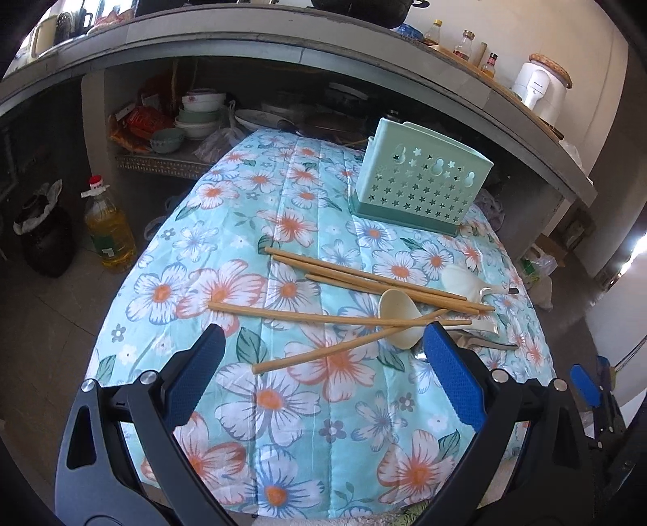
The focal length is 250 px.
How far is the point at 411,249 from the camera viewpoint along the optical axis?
30.5 cm

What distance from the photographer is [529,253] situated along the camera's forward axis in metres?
0.801

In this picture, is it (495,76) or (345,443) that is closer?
(345,443)

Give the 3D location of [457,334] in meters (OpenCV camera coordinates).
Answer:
(0.134, 0.078, 0.217)

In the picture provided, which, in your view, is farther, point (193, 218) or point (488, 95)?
point (488, 95)

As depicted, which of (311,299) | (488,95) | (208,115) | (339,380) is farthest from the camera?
(208,115)

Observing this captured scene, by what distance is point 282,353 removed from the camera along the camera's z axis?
6.71 inches

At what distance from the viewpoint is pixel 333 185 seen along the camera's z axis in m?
0.380

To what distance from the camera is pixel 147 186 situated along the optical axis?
78.8 centimetres

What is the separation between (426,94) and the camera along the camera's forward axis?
0.405 meters

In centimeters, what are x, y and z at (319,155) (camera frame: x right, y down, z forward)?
(-1.1, -19.6, 45.1)

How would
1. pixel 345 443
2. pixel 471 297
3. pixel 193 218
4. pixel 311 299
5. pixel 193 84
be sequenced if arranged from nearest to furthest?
pixel 345 443 → pixel 311 299 → pixel 193 218 → pixel 471 297 → pixel 193 84

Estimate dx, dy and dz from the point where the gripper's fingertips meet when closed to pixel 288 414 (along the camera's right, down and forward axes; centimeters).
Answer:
(-2.4, 6.9, 1.0)

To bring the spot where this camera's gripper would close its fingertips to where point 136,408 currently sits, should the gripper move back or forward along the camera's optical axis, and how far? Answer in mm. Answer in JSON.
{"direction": "back", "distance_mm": 84}

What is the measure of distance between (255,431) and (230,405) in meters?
0.024

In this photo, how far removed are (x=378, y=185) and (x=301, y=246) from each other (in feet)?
0.456

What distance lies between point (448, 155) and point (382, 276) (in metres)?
0.190

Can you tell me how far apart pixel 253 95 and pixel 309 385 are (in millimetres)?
1046

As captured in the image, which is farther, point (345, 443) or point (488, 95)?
point (488, 95)

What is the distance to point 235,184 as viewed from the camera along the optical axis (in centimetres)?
30.8

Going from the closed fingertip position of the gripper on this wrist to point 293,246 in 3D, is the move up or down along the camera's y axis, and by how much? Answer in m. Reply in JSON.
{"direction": "up", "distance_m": 0.046}

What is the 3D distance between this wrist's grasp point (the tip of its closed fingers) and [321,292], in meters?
0.098

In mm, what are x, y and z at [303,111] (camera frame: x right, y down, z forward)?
(-75, -501, 752)

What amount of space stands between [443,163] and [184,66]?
1.018m

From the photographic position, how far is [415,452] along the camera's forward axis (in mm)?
135

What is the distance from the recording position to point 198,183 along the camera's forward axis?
308 millimetres

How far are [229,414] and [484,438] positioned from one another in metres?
0.147
